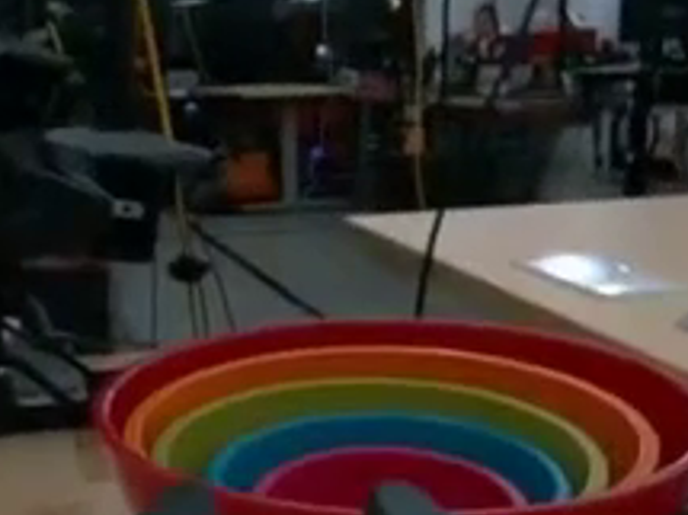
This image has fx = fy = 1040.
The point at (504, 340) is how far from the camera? Roughly 55.7 cm.
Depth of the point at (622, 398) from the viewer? Roughly 47.6 cm.
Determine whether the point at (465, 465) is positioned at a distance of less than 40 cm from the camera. No.
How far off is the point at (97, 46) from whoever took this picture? Roughly 138.4 cm.
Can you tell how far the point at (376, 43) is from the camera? Roughly 445.9 cm.
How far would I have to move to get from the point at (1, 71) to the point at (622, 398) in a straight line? Roughly 36.9 cm.
